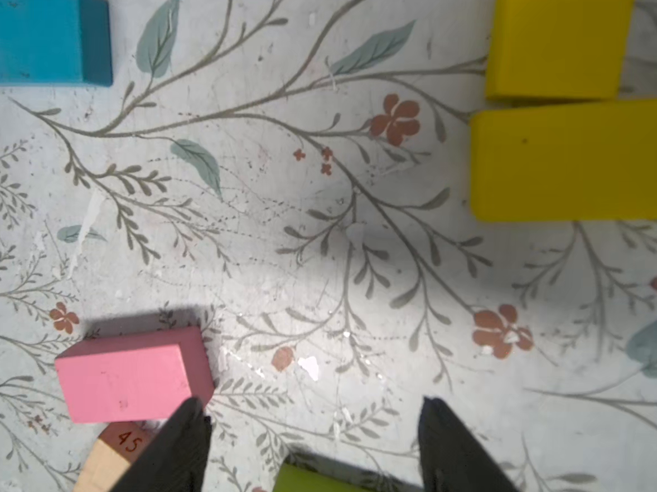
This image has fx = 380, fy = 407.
**Do you need to move left to be aligned with the yellow block at pixel [632, 159]?**
No

**Does aligning the hand with the tan block at pixel [122, 439] involve moving right?**
No

**How far in front of the tool tip does the teal block at pixel [26, 38] sit along the gripper's pointing direction, ignoring sideways offset (centimetres)?**
8.1

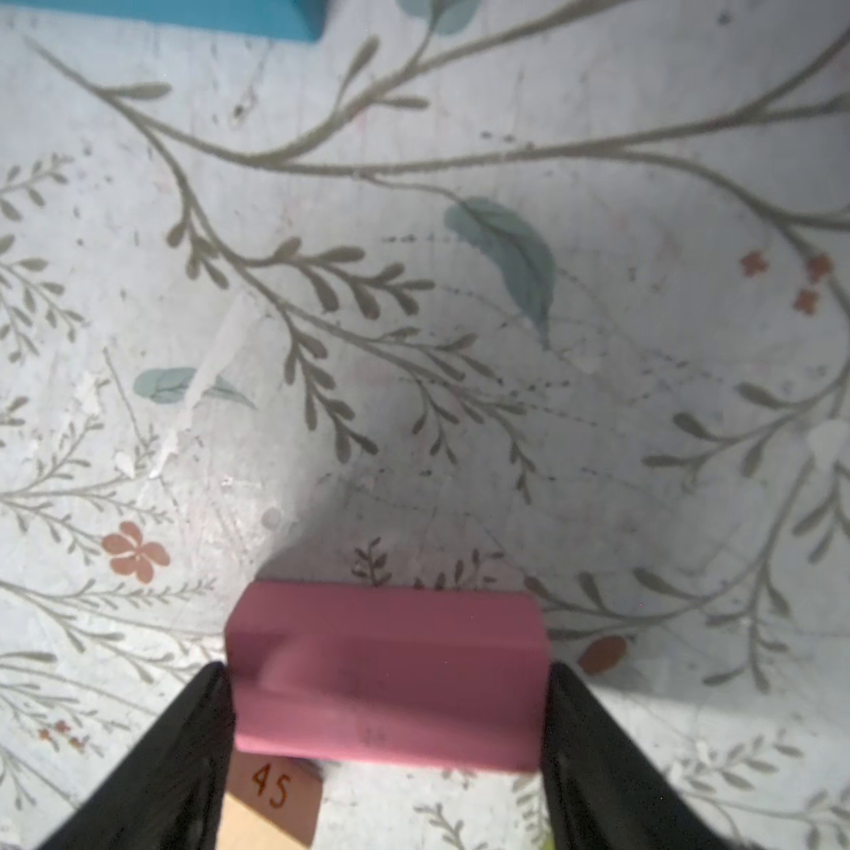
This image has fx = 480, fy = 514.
**Do you need to move left to be aligned with the tan block at pixel [272, 801]?**
Yes

